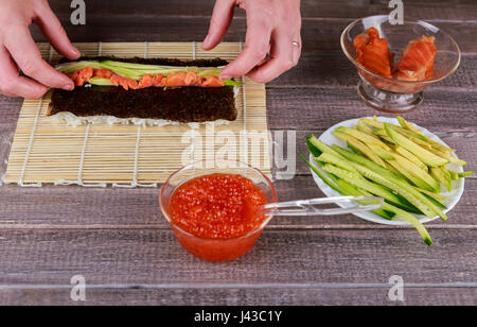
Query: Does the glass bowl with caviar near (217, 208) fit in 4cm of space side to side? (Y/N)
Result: N.
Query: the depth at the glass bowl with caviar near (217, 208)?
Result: Roughly 65.5cm.
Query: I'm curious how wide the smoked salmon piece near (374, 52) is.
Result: Roughly 3.6cm.
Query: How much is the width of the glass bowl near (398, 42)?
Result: Roughly 11.5cm.
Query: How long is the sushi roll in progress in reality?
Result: Roughly 18.9cm.
